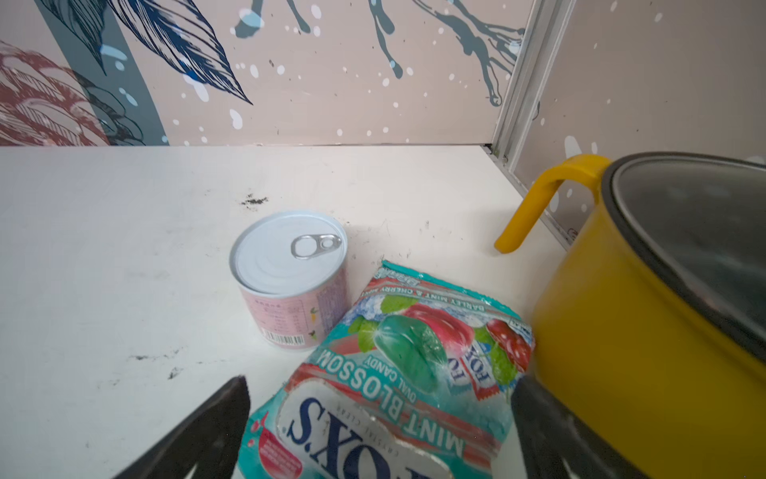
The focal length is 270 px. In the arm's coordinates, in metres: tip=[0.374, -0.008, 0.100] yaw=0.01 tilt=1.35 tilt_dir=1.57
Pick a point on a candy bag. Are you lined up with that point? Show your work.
Candy bag: pixel (394, 372)
Where the gripper would land if lowered straight down: (377, 440)
Offset right in the image ≈ 0.008 m
Offset up in the image ≈ 0.028 m
Image right, in the arm's axes = (cos(yaw), sin(yaw)) = (cos(0.01), sin(0.01)) = (1.000, 0.010)
Image up, in the arm's axes = (-sin(yaw), cos(yaw)) = (-0.010, 1.000)
Move = offset right × image right + offset up × image up = 0.008 × (1.000, 0.010) + 0.028 × (-0.010, 1.000) = (0.008, 0.028) m
New position = tip + move = (0.374, -0.008) + (0.008, 0.028) = (0.382, 0.020) m
Length of the move = √(0.008² + 0.028²) = 0.029 m
Lined up (within 0.02 m)? 0.029 ≥ 0.02, so no
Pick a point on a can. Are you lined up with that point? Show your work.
Can: pixel (290, 282)
Where the gripper would land if lowered straight down: (377, 440)
Offset right in the image ≈ -0.052 m
Offset up in the image ≈ 0.064 m
Image right, in the arm's axes = (cos(yaw), sin(yaw)) = (cos(0.01), sin(0.01)) = (1.000, 0.010)
Image up, in the arm's axes = (-sin(yaw), cos(yaw)) = (-0.010, 1.000)
Move = offset right × image right + offset up × image up = -0.052 × (1.000, 0.010) + 0.064 × (-0.010, 1.000) = (-0.053, 0.063) m
New position = tip + move = (0.374, -0.008) + (-0.053, 0.063) = (0.321, 0.055) m
Length of the move = √((-0.053)² + 0.063²) = 0.082 m
Lined up (within 0.02 m)? 0.082 ≥ 0.02, so no
